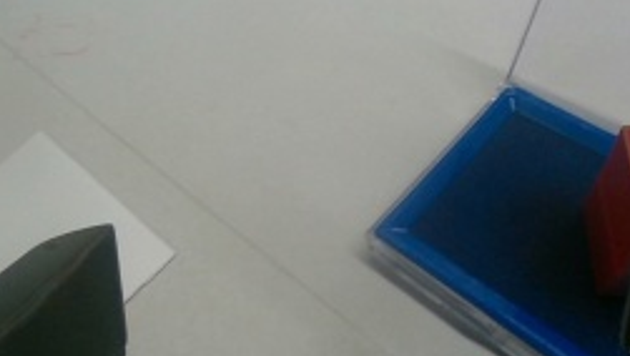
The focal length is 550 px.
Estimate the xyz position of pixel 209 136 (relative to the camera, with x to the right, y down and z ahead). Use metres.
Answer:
(-0.047, -0.018, 0.246)

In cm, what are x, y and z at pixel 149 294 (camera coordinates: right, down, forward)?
(-6.3, 4.4, 20.5)

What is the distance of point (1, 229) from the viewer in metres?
0.235

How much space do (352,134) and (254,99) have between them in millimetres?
51

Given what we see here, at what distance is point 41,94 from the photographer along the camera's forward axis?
0.281 meters

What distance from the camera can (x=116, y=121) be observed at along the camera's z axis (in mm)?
261

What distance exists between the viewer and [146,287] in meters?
0.207

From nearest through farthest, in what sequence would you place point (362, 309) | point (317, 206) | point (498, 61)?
point (362, 309)
point (317, 206)
point (498, 61)

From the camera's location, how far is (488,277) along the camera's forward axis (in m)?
0.171

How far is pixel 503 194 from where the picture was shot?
18.8 cm

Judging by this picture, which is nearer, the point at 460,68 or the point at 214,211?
the point at 214,211

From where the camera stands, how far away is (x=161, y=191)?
0.233m

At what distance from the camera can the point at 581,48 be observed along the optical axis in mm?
239

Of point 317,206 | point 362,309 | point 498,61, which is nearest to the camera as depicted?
point 362,309

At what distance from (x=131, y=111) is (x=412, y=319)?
0.165m

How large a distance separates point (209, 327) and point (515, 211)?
11.5 centimetres

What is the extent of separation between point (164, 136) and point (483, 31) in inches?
6.06

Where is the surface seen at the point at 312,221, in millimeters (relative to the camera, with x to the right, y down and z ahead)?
(-1, 17, 212)

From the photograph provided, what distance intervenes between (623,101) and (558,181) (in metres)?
0.060

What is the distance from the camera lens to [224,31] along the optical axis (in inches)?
11.24

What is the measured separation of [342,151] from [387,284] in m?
0.063

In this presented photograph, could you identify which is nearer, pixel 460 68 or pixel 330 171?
pixel 330 171
